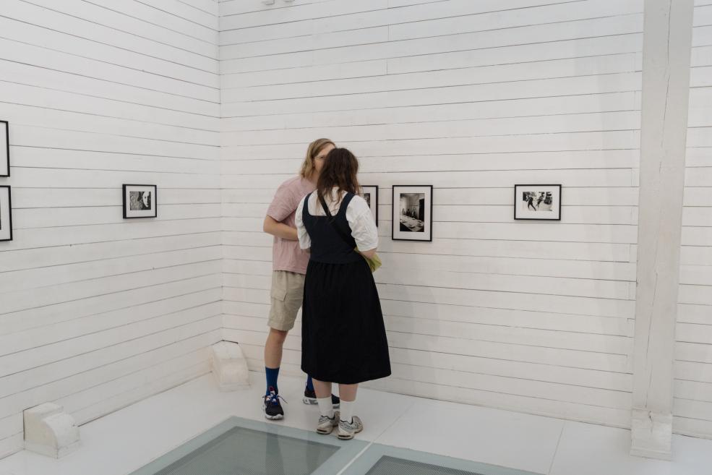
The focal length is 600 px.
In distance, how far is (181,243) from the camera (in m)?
4.45

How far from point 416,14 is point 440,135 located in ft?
2.74

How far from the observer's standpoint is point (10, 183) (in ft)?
10.7

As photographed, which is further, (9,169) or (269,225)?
(269,225)

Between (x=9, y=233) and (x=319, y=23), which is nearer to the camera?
(x=9, y=233)

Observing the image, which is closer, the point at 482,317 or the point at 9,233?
the point at 9,233

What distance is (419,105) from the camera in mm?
4105

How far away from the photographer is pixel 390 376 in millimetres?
4320

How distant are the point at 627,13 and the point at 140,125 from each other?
3.14m

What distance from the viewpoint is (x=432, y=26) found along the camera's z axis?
4.04 meters

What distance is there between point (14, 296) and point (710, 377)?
397 cm

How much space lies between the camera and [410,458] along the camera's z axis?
329 centimetres

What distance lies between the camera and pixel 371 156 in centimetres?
427

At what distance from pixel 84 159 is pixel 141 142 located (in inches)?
18.8

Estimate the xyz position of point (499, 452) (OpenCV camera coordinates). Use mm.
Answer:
(796, 1198, 3359)

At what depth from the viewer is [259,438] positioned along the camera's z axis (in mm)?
3529

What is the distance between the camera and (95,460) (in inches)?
126

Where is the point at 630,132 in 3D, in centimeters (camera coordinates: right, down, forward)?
(164, -62, 360)

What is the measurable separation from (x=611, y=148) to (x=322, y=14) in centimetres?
220

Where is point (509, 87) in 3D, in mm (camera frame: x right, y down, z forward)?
(979, -956, 3859)

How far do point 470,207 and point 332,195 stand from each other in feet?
3.73
